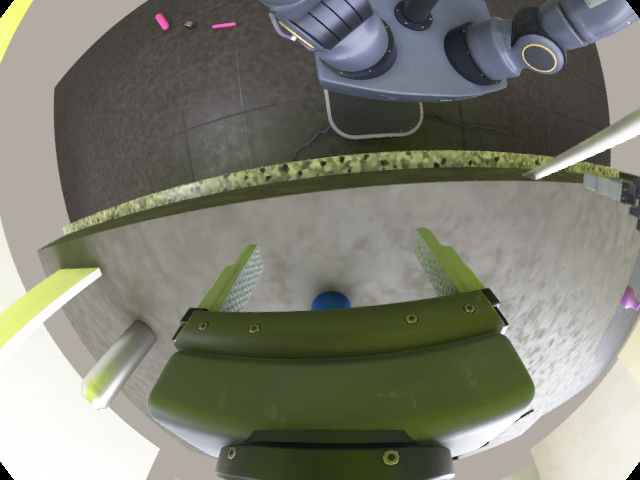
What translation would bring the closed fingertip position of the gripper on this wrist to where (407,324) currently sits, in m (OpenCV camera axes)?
(0.015, 0.019, -0.099)

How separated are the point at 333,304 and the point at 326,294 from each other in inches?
1.18

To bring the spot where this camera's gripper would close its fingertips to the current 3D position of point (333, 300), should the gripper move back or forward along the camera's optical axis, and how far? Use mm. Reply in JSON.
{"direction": "forward", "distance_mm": 195}

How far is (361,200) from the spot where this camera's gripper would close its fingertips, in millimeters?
181

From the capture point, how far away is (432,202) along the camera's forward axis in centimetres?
31.8

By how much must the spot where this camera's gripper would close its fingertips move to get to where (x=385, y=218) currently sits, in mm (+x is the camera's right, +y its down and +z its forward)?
(84, -38, 170)

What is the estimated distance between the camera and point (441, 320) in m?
0.06

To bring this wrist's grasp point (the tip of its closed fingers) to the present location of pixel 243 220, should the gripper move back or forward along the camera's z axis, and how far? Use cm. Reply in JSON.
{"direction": "forward", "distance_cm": 18.8}

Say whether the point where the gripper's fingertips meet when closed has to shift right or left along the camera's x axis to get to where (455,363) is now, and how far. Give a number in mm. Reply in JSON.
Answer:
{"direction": "right", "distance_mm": 23}

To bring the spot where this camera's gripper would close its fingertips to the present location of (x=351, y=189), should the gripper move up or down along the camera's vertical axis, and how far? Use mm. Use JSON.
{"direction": "up", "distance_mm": 77}

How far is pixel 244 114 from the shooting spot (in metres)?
1.25

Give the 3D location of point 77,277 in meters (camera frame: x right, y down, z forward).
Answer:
(-0.633, 0.098, 0.371)

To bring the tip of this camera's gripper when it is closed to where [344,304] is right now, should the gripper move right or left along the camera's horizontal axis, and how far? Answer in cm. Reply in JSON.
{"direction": "right", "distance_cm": 2.7}

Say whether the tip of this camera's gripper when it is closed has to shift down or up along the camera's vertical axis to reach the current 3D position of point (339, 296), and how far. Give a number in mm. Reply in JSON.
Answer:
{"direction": "down", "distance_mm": 86}

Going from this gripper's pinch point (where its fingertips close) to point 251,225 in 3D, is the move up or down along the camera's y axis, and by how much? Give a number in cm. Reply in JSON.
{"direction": "up", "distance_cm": 2.9}

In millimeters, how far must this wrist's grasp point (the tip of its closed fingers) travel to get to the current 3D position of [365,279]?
227

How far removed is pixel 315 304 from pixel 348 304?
0.176 ft

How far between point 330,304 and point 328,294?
1.08 inches

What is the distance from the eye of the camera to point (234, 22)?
992 mm

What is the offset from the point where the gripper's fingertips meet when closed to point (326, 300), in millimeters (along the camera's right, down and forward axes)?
(-2, 89, 197)
